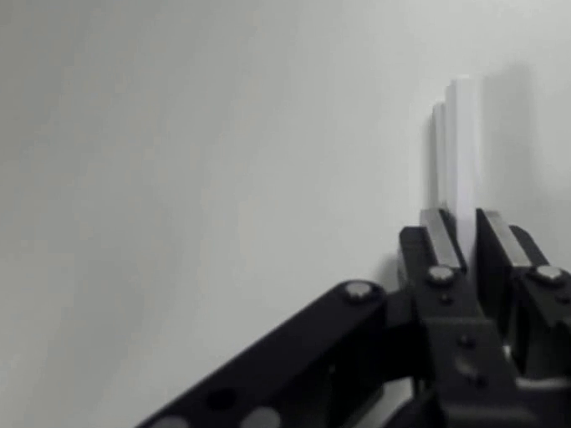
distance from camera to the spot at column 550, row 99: 17 cm
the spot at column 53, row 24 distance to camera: 19 cm
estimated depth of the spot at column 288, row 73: 18 cm
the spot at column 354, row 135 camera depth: 17 cm
